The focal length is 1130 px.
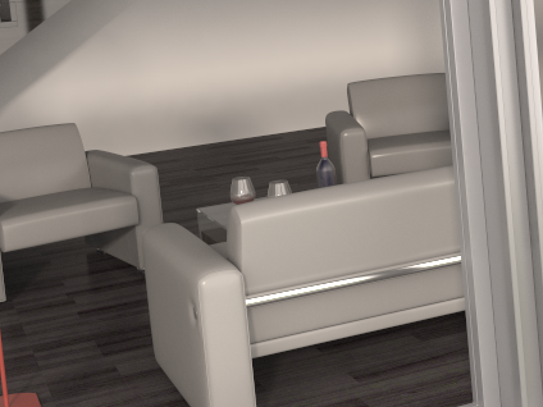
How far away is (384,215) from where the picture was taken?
3.67 metres

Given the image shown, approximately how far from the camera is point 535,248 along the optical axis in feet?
10.7

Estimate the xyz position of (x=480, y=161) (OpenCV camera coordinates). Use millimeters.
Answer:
(608, -118, 3278)

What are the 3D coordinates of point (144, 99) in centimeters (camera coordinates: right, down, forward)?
(-107, -89, 970)

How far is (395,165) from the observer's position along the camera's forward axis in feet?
20.2

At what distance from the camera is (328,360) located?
4223mm

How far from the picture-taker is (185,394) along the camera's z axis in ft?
12.7

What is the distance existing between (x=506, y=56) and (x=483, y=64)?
2.8 inches

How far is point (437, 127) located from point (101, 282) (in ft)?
7.42

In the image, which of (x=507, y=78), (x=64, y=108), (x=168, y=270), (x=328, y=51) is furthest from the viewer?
(x=328, y=51)

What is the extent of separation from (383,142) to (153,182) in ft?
4.55

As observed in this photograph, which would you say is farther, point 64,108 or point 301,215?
point 64,108

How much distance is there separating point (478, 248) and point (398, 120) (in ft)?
11.5

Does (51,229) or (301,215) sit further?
(51,229)

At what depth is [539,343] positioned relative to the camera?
3.33m

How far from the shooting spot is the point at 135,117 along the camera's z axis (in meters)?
9.69

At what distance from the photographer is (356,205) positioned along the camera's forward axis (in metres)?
3.61

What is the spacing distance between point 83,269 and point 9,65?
3.81 meters

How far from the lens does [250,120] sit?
10.0 metres

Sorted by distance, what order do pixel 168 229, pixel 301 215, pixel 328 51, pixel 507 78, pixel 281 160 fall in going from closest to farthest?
pixel 507 78
pixel 301 215
pixel 168 229
pixel 281 160
pixel 328 51

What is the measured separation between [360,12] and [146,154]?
2.31 metres

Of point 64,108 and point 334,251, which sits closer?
point 334,251

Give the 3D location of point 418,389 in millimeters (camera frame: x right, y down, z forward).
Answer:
(488, 612, 3839)
